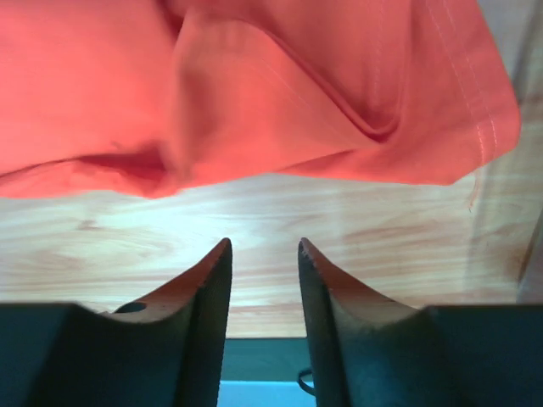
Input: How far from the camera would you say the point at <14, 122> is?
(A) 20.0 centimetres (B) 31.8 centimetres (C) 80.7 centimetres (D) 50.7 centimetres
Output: A
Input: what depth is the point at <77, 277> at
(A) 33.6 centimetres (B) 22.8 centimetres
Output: A
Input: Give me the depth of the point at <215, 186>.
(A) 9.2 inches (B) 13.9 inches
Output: A
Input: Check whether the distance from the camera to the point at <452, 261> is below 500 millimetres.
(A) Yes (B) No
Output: A
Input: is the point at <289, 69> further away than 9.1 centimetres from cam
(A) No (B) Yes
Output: B
